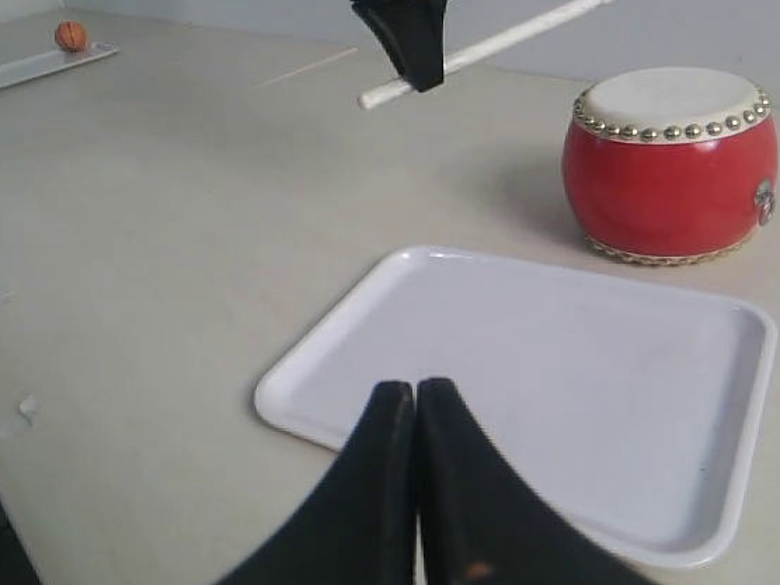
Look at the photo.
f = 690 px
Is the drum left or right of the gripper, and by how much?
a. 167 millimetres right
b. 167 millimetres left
a
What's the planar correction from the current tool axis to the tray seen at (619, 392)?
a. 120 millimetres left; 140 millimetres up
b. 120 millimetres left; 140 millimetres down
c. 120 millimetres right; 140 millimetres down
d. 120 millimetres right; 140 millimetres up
c
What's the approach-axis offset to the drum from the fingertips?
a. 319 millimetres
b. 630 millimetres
a
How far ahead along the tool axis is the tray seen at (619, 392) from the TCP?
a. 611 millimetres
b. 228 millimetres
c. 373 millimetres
b
